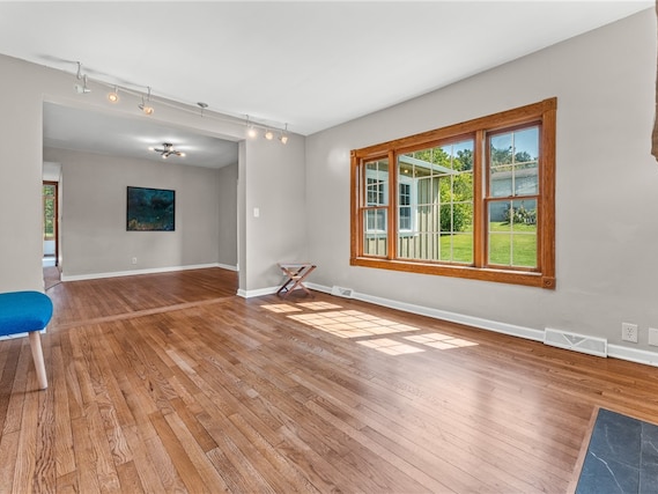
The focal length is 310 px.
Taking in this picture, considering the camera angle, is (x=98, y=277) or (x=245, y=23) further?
(x=98, y=277)

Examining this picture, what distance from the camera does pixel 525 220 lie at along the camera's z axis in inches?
122

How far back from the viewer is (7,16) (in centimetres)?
243

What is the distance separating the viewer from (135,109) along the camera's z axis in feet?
12.0

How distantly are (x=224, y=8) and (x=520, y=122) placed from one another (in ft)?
9.22

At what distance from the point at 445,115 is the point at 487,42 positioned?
0.91 meters

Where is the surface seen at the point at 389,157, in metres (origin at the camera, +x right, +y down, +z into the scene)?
(0.83, -1.23, 4.32)

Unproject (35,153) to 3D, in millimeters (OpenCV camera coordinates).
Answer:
(-2907, -927, 3106)

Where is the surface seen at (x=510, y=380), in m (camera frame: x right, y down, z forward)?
(1.26, 0.92, 2.16)

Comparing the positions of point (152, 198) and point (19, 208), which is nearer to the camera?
point (19, 208)

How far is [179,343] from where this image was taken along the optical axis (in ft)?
9.55

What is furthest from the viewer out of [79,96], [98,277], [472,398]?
[98,277]

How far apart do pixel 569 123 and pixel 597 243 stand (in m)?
1.06

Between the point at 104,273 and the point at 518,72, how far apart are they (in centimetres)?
797

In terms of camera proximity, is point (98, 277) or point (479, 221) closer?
point (479, 221)

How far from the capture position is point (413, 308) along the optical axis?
3.93m

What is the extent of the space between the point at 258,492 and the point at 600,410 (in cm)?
193

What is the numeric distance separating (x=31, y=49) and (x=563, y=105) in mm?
4782

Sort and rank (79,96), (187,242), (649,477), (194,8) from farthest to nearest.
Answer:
(187,242) > (79,96) > (194,8) > (649,477)

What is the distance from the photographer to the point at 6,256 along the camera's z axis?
9.79ft

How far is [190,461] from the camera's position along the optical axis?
1.41m

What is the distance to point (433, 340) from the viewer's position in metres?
2.94

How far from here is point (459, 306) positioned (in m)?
3.49
